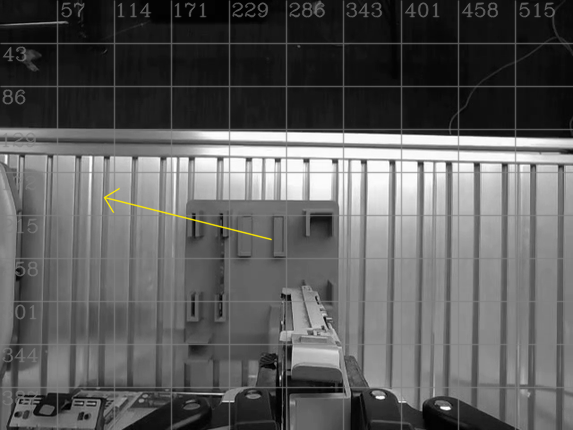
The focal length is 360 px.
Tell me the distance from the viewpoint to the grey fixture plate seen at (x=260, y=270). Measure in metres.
0.474 meters
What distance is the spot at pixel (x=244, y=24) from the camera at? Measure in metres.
1.322 meters
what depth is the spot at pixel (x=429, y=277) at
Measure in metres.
0.491 meters
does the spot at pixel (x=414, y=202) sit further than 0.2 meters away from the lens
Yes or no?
yes
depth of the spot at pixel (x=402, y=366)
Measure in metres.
0.488 meters
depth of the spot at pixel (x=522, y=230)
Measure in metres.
0.493 meters
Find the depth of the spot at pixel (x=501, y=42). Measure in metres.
1.342 meters
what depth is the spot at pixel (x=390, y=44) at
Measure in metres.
1.331 meters
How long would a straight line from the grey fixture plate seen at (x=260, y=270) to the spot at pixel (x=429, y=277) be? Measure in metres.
0.234 meters
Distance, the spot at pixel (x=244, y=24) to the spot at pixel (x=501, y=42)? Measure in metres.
0.980 meters
